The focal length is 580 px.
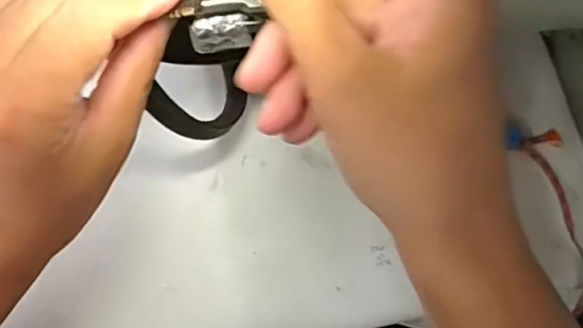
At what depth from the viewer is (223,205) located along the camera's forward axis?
1.169ft

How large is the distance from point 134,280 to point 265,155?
10.6 centimetres

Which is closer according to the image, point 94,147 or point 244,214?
point 94,147

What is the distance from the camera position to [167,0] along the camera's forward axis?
0.222 meters

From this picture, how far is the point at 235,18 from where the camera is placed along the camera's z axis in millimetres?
248

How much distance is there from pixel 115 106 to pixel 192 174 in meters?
0.130

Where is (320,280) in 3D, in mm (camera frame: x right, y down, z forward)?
(17, 66, 343)

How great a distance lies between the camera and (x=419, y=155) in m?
0.187

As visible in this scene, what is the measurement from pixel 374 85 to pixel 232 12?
8.8cm

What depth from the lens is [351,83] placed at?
18.6 cm

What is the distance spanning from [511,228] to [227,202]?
7.57 inches

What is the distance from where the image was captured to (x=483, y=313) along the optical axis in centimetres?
19.2

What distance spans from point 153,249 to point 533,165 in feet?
0.786

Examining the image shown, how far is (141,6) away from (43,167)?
0.067 meters

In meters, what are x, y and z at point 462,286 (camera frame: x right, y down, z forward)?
(0.056, 0.039, 0.192)

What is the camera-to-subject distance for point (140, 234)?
1.152 feet

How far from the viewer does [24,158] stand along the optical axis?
7.74 inches

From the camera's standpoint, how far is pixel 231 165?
0.363m

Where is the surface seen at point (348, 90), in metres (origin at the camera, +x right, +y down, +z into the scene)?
(0.019, -0.024, 0.187)
